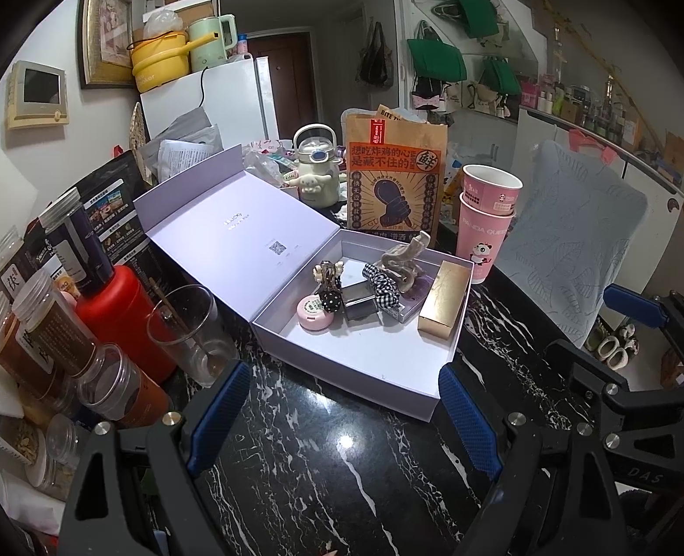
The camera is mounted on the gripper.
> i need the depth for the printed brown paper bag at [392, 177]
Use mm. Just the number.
384
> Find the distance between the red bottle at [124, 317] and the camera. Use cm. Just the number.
22.7
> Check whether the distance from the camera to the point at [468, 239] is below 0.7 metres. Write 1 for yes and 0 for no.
1
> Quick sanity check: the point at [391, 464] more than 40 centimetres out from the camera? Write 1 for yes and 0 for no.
0
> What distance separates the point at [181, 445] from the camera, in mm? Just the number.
57
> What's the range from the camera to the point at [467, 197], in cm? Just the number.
33.0
